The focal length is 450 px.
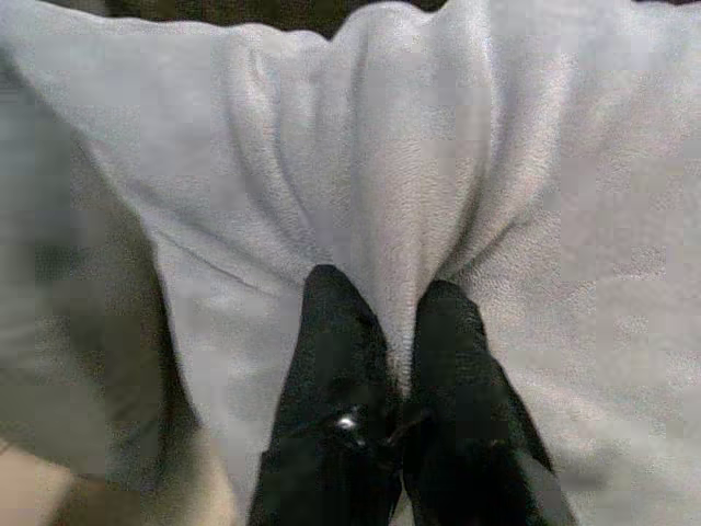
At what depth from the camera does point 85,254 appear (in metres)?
0.268

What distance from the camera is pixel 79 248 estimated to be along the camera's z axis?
10.31 inches

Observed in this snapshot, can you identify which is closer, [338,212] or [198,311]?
[338,212]

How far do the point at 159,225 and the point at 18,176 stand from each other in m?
0.139

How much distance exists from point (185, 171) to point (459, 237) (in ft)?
0.224

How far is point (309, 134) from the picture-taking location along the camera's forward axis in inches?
3.65

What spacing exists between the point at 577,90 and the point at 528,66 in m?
0.010

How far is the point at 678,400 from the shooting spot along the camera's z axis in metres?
0.092

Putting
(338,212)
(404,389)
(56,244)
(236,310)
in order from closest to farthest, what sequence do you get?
1. (404,389)
2. (338,212)
3. (236,310)
4. (56,244)

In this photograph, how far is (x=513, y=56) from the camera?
83 mm

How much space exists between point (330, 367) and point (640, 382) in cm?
7.3

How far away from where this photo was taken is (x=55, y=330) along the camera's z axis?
27.5 cm

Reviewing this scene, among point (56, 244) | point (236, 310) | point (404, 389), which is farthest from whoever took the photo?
point (56, 244)

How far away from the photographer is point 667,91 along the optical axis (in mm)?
83

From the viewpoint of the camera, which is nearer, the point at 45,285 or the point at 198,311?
the point at 198,311

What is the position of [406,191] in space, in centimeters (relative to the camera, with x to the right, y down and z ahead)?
(1.0, -1.2, 7.6)

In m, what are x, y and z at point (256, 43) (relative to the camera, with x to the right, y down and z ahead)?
(-0.022, -0.050, 0.102)

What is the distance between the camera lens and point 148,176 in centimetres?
11.4

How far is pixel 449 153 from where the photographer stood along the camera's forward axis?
79 mm

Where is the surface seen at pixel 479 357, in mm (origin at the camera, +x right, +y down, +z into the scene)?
(19, 14, 64)

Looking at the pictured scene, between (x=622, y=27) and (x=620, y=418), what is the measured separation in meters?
0.079

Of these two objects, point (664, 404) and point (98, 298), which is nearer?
point (664, 404)

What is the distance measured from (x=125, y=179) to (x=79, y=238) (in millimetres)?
172
